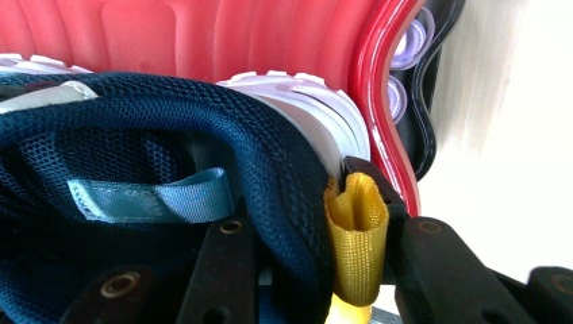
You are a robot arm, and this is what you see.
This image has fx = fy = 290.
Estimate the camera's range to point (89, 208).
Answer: roughly 3.4 inches
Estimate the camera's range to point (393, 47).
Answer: roughly 5.9 inches
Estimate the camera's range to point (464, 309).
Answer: roughly 1.9 inches
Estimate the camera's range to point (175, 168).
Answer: roughly 3.5 inches
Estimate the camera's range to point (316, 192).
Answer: roughly 3.1 inches
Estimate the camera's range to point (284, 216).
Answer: roughly 2.8 inches
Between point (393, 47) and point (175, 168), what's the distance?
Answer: roughly 4.9 inches
